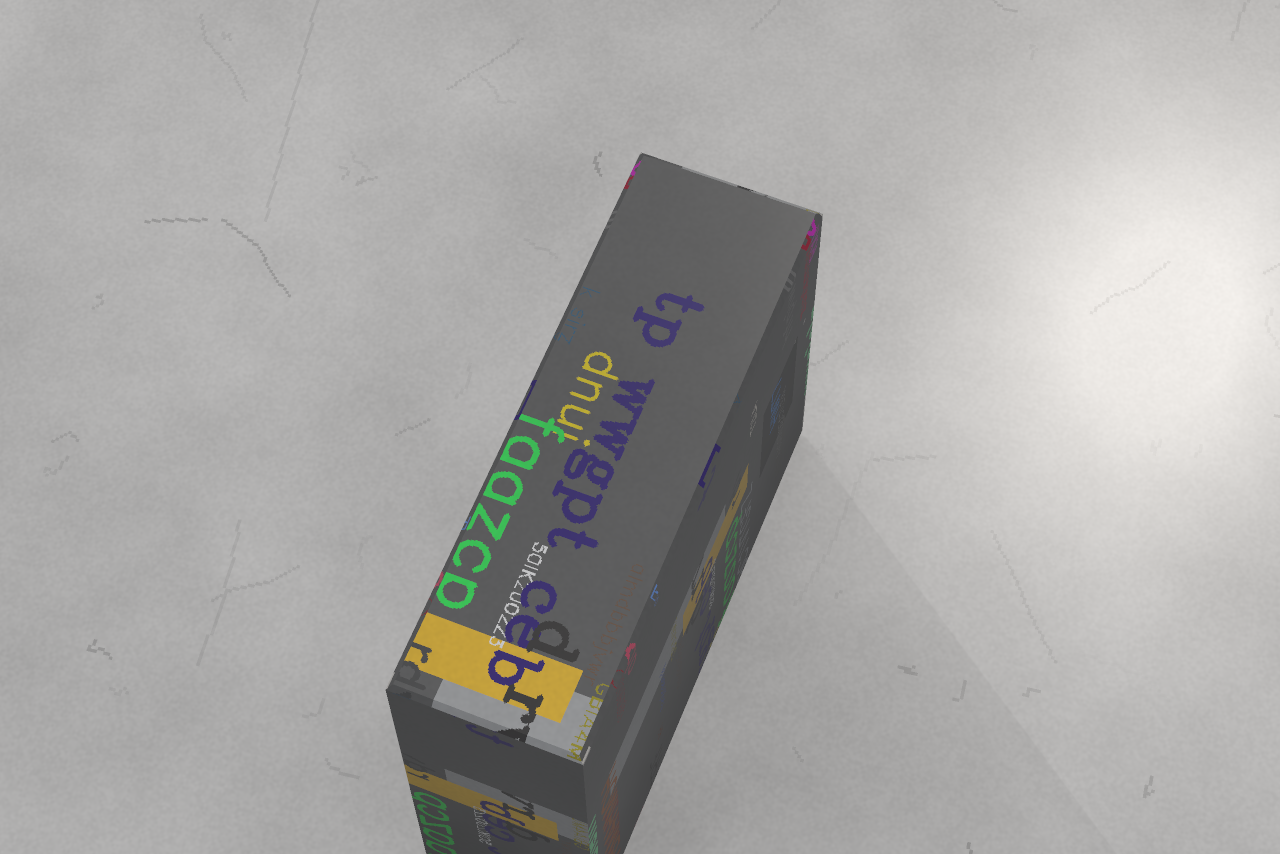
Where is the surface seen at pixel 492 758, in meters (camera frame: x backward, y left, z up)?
(-0.368, 0.020, -0.044)

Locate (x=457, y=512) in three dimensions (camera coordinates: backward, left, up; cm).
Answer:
(-44.8, 2.9, -1.4)

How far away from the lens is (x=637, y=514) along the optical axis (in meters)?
0.371

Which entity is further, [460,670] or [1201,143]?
[1201,143]

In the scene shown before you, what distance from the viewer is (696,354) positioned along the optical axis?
0.382m

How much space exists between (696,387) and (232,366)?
0.362 ft

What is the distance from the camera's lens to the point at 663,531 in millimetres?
370

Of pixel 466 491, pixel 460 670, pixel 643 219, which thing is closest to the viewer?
pixel 460 670

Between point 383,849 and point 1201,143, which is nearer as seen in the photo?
point 383,849

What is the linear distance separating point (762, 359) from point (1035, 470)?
8.2 cm

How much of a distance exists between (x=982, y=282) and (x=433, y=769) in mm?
139

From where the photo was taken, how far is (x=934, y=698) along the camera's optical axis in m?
0.432

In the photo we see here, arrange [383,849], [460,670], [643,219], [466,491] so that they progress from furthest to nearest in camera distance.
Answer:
[466,491], [383,849], [643,219], [460,670]

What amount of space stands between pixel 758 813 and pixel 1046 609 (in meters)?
0.057

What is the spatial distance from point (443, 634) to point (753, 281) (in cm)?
6.7

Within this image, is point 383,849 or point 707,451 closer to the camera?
point 707,451

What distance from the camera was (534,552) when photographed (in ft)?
1.209

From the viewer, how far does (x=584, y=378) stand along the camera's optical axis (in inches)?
14.96

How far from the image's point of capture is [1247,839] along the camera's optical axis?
422mm

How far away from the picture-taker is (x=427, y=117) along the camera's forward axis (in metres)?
0.482

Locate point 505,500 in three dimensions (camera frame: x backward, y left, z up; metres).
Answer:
(-0.372, 0.018, -0.010)

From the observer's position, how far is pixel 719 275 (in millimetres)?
387

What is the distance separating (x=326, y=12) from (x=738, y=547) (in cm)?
13.2
